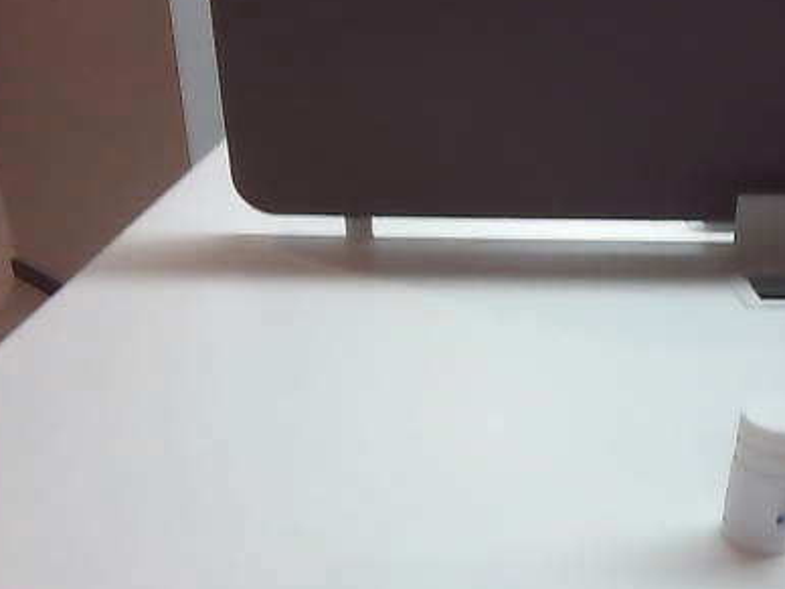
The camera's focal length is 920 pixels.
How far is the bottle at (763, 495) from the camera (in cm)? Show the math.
Physical size: about 6.9 cm
Edge pixels: (753, 553), (782, 402)
Size in pixels = sqrt((782 - 753)^2 + (553 - 402)^2) = 154 px
Depth = focal length * physical size / size in pixels = 920 * 6.9 / 154 = 41.2 cm
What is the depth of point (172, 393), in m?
0.537
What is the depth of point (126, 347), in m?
0.594
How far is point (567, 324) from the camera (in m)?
0.640
